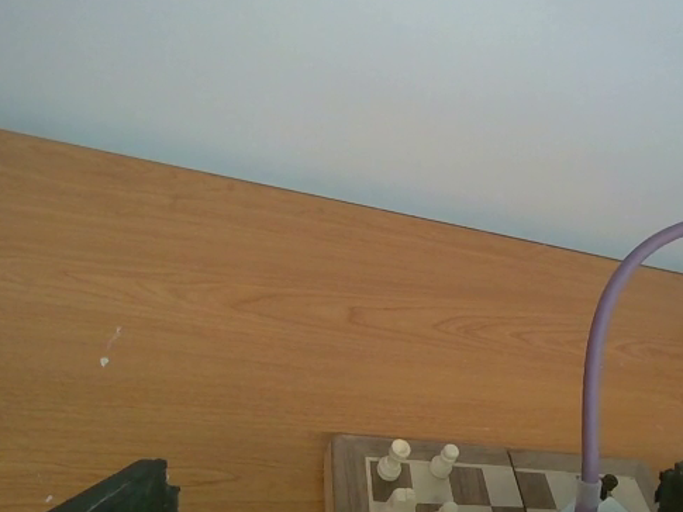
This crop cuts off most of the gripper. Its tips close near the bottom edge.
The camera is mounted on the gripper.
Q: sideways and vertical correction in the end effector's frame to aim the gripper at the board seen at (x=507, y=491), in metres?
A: 0.068 to the right, then 0.235 down
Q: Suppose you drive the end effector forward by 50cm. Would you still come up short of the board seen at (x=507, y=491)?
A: no
